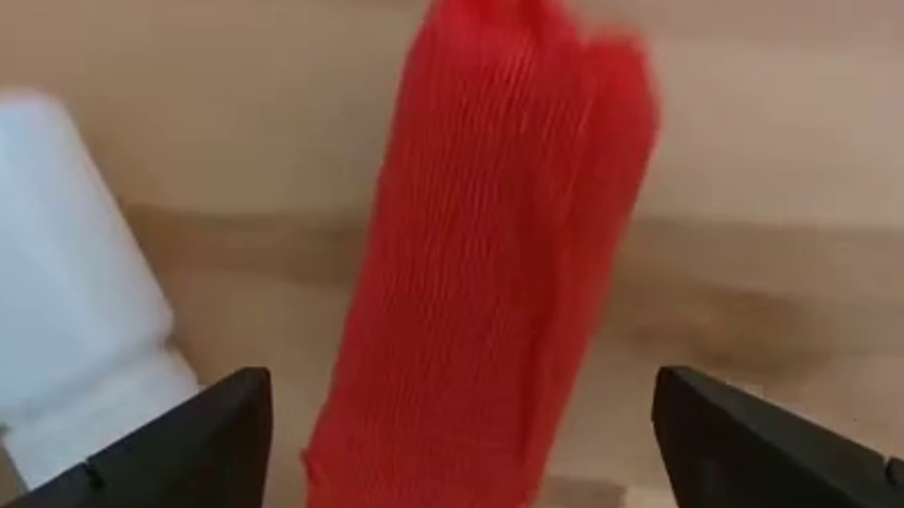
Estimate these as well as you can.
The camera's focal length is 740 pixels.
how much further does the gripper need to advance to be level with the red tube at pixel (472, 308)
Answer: 1.2 centimetres
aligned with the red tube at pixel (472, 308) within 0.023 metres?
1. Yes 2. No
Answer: 1.
